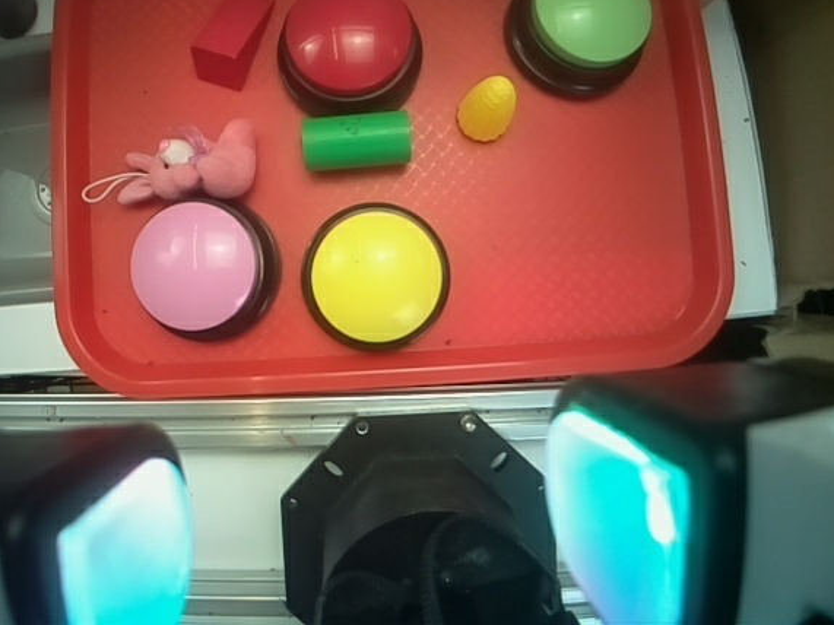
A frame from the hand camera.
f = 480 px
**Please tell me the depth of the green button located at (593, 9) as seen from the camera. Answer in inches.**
10.5 in from the camera.

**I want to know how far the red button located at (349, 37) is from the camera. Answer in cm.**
It's about 25.6 cm away.

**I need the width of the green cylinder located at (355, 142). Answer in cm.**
My estimate is 3.0 cm.

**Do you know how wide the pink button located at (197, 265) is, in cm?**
roughly 6.7 cm

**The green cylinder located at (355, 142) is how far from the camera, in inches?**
Approximately 10.4 in.

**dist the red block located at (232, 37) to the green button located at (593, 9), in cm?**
It's about 20.9 cm.

